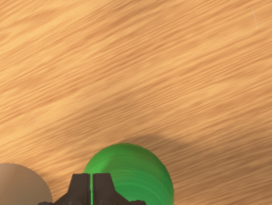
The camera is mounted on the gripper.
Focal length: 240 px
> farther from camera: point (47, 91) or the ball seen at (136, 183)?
point (47, 91)
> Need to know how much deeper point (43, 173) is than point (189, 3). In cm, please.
3.6 cm
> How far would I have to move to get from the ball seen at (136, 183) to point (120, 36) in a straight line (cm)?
10.0 cm
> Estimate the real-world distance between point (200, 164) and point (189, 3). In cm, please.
12.9 cm
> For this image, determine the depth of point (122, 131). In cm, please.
20.3 cm
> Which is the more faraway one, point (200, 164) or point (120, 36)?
point (200, 164)
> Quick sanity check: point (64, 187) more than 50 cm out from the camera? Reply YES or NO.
NO
